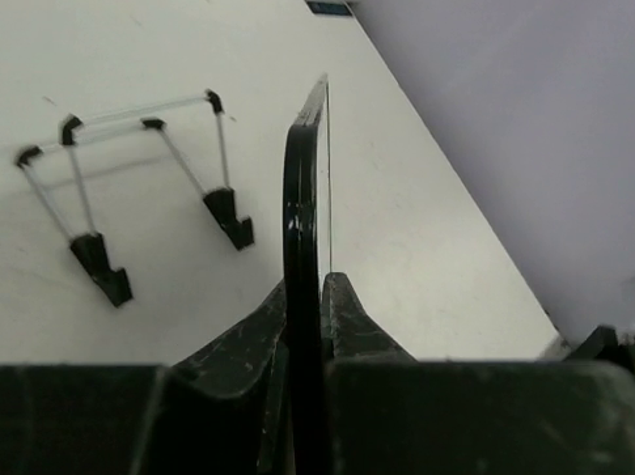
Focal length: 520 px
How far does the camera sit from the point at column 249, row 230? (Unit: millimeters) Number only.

543

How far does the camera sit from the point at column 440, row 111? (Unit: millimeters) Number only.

919

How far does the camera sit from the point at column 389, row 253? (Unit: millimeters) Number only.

691

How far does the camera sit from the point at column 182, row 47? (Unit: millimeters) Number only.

647

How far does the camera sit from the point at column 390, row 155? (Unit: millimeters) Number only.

795

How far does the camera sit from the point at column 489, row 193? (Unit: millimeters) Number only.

895

